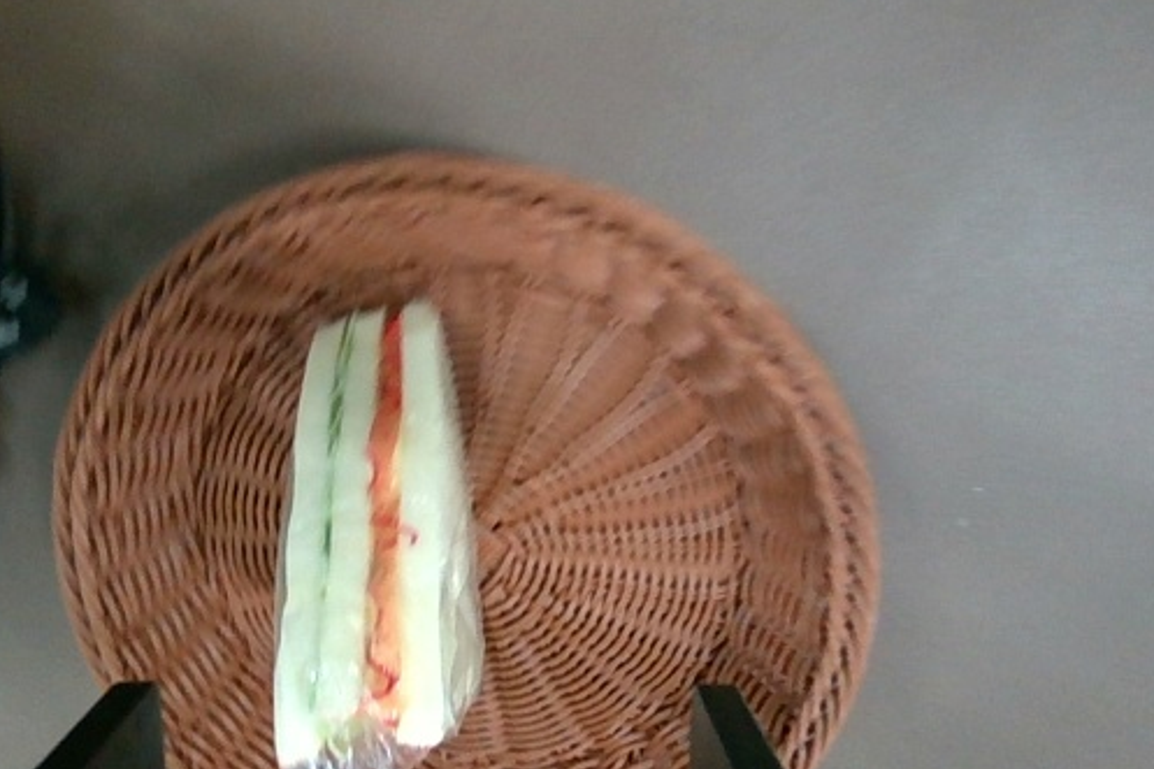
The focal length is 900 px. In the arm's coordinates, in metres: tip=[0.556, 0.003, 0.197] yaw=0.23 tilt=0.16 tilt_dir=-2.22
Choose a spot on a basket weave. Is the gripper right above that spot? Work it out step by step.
Basket weave: at (667, 468)
Spot straight below the gripper: (523, 422)
Error right in the picture: about 0.054 m
Error up in the picture: about -0.018 m
Picture right, in the arm's axes = (cos(yaw), sin(yaw)) = (cos(0.23), sin(0.23)) = (0.974, 0.228)
Picture up, in the arm's axes = (-sin(yaw), cos(yaw)) = (-0.228, 0.974)
Move = error right * picture right + error up * picture up = 0.054 * (0.974, 0.228) + (-0.018) * (-0.228, 0.974) = (0.057, -0.005) m
Goal = tip + move = (0.556, 0.003) + (0.057, -0.005) = (0.613, -0.002) m
Length of the move = sqrt(0.057^2 + (-0.005)^2) = 0.057 m
Lined up (within 0.02 m)? 0.057 >= 0.02, so no
